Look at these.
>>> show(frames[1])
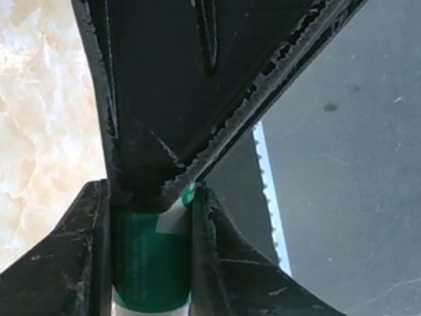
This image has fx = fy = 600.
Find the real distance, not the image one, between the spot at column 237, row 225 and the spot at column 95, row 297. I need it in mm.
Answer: 323 millimeters
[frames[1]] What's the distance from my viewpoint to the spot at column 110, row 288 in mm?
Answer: 134 millimeters
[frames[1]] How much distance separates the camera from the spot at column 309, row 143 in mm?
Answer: 493 millimeters
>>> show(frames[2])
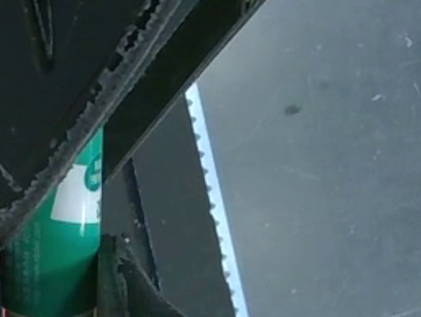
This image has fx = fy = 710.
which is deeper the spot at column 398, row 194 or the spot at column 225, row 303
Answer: The spot at column 398, row 194
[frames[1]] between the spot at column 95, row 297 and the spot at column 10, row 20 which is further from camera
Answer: The spot at column 10, row 20
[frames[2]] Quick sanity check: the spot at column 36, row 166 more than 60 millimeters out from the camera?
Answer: Yes
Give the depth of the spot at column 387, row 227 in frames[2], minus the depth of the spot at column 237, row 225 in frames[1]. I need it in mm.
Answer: 145 millimeters
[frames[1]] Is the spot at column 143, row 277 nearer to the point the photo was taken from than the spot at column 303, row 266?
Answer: Yes
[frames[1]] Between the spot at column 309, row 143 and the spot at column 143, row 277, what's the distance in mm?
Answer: 375 millimeters
